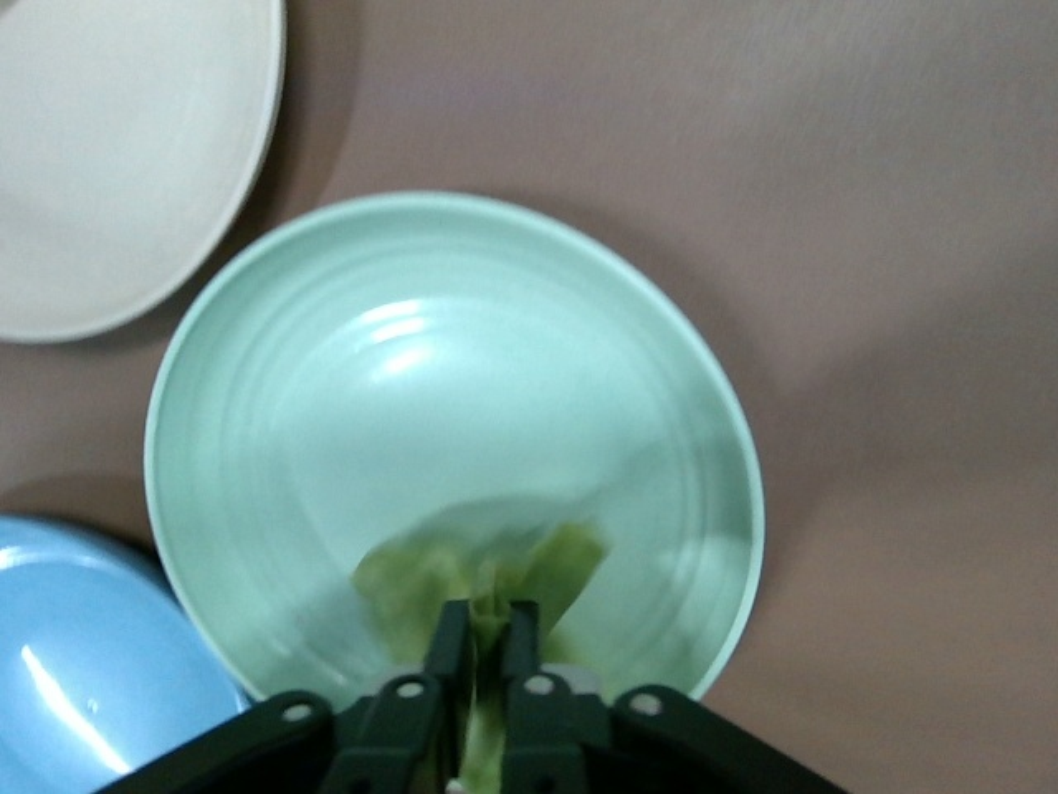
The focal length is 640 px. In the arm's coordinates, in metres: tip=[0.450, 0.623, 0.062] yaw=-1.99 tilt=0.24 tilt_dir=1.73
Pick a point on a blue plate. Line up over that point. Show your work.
Blue plate: at (111, 679)
Spot straight below the gripper: (524, 555)
Error right in the picture ≈ -0.168 m
Error up in the picture ≈ -0.068 m
Picture right, in the arm's axes = (cos(yaw), sin(yaw)) = (cos(-1.99), sin(-1.99)) = (-0.407, -0.913)
Picture up, in the arm's axes = (-sin(yaw), cos(yaw)) = (0.913, -0.407)
Move = error right × picture right + error up × picture up = -0.168 × (-0.407, -0.913) + (-0.068) × (0.913, -0.407) = (0.006, 0.181) m
Target = tip + move = (0.450, 0.623) + (0.006, 0.181) = (0.456, 0.804) m
Distance to move = √(0.006² + 0.181²) = 0.181 m
Already lined up (within 0.02 m)? 0.181 ≥ 0.02, so no
